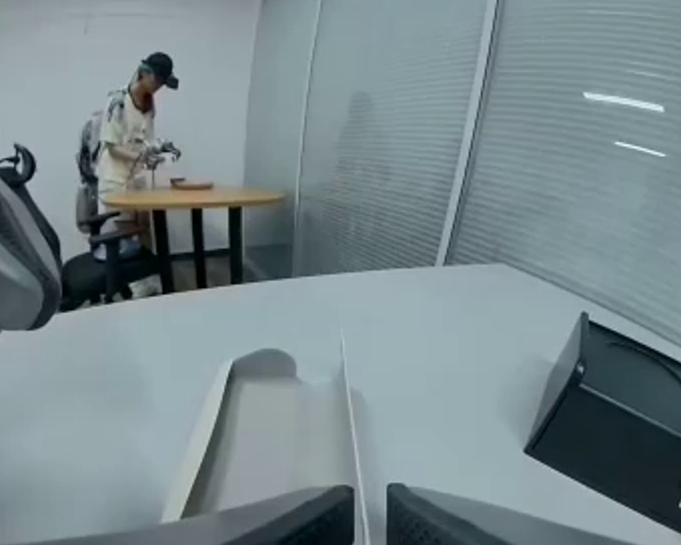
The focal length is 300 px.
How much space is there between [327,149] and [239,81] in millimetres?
1541

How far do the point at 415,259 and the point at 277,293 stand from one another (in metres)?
0.792

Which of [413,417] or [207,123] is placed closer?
[413,417]

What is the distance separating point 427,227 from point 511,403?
0.886 metres

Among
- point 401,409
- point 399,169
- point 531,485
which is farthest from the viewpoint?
point 399,169

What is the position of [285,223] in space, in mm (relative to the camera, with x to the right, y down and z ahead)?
(-364, -328, 2044)

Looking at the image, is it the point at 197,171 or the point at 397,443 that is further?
the point at 197,171

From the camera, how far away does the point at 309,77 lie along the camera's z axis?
1.670 metres

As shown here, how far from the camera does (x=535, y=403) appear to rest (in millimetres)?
237

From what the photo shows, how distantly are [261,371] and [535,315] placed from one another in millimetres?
455

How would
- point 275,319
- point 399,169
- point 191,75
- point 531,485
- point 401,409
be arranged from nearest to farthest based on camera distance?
1. point 531,485
2. point 401,409
3. point 275,319
4. point 399,169
5. point 191,75

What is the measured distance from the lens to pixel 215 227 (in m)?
2.765

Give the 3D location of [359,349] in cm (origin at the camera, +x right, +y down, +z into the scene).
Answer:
(1.9, 7.9, 30.6)

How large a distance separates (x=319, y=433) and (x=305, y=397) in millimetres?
37

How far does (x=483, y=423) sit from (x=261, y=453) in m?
0.176

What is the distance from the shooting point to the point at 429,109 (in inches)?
40.06

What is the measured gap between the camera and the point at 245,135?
8.492ft

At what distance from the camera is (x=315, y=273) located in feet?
5.776

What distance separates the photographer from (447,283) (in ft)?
1.803

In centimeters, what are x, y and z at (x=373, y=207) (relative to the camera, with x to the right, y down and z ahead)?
(13.8, -27.9, 130.2)

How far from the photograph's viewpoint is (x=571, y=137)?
647 mm

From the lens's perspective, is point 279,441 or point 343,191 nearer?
point 279,441

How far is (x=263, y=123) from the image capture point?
2259 mm
